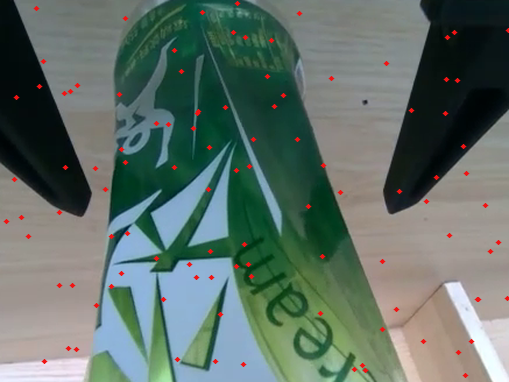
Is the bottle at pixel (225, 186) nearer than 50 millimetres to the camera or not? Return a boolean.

False

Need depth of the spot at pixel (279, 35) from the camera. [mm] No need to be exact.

128 millimetres.

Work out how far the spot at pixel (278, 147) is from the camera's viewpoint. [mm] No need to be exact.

91 millimetres.

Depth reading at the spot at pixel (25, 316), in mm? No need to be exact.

322 millimetres.

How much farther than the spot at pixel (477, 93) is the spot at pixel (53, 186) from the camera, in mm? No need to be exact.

29 millimetres.

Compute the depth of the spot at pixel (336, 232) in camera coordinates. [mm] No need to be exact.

81 millimetres.

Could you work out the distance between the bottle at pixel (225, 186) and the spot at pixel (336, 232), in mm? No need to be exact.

26 millimetres.

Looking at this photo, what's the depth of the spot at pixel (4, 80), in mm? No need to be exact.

82 millimetres.

